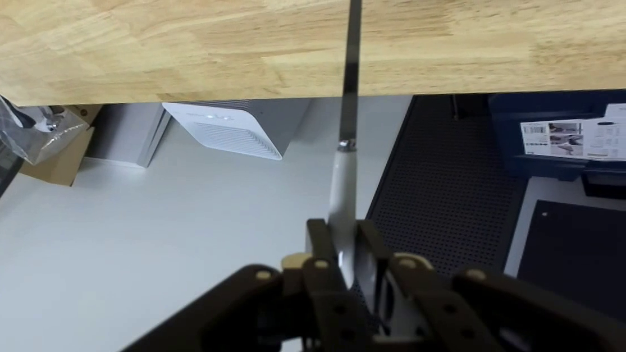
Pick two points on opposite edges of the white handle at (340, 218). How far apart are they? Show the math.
Actual size ≈ 1.1 cm
Edges: (327, 218), (355, 219)
Apparent size = √((355 - 327)² + (219 - 218)²) = 28 px
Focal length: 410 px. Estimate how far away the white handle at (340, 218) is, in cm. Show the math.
Depth = focal length × actual size / apparent size = 410 × 1.1 / 28 = 16.1 cm
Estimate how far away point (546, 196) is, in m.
0.80
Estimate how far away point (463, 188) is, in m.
0.90
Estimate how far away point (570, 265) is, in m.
0.69
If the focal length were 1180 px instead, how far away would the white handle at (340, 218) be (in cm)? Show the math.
Depth = focal length × actual size / apparent size = 1180 × 1.1 / 28 = 46.4 cm
